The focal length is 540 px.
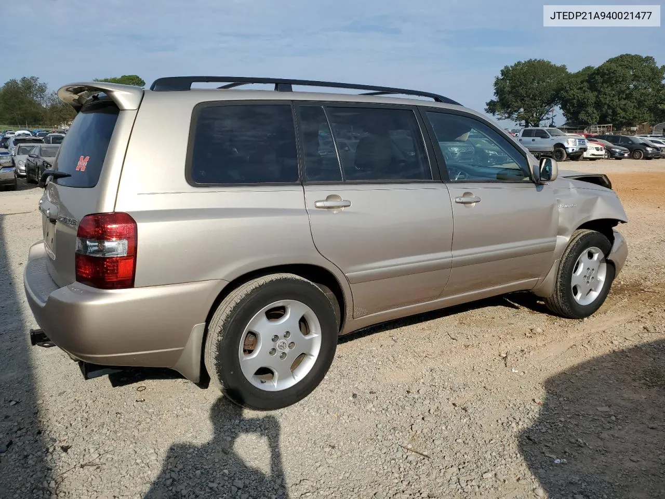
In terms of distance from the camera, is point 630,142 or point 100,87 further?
point 630,142

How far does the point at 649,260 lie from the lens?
21.9 feet

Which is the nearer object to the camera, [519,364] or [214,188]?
[214,188]

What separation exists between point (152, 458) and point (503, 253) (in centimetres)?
276

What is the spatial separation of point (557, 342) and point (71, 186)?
3.59m

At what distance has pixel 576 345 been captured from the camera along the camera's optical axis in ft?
13.6

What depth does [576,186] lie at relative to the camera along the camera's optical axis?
4566 mm

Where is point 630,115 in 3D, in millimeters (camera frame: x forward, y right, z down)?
(74375, 40872, -18391)

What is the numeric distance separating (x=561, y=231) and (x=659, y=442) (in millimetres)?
1958

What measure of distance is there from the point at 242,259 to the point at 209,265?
19cm

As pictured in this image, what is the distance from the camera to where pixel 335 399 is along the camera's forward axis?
337cm

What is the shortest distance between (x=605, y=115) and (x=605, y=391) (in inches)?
3330

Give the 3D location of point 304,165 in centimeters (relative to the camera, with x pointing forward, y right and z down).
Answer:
(329, -17, -51)

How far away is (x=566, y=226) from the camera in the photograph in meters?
4.43

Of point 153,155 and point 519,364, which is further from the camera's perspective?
point 519,364

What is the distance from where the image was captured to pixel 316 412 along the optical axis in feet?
10.6

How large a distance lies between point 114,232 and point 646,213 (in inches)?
419

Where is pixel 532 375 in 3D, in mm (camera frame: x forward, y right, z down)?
(3664, 1348, 846)

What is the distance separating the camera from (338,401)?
3.35 meters

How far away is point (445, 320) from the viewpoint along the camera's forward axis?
4691 millimetres

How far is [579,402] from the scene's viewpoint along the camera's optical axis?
328 cm

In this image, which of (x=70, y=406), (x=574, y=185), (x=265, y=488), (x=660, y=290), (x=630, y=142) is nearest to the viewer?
(x=265, y=488)

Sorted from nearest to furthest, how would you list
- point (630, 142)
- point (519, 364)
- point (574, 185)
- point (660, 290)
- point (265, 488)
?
1. point (265, 488)
2. point (519, 364)
3. point (574, 185)
4. point (660, 290)
5. point (630, 142)
